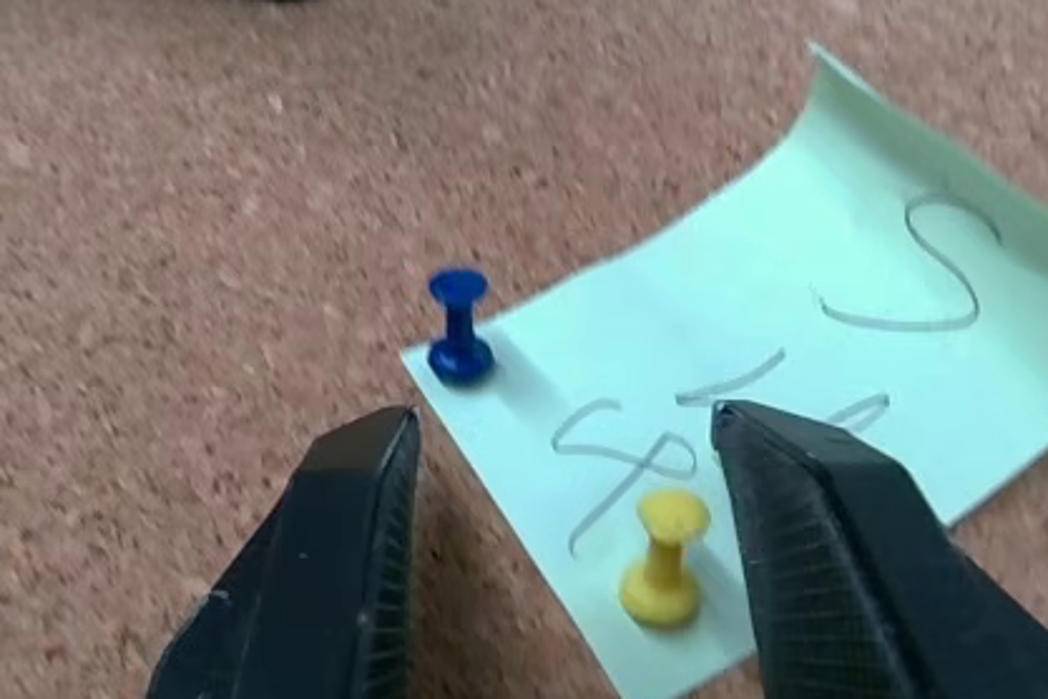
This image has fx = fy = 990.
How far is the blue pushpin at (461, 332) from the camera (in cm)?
11.7
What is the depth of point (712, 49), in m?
0.155
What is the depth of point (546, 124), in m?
0.147
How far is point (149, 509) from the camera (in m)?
0.112
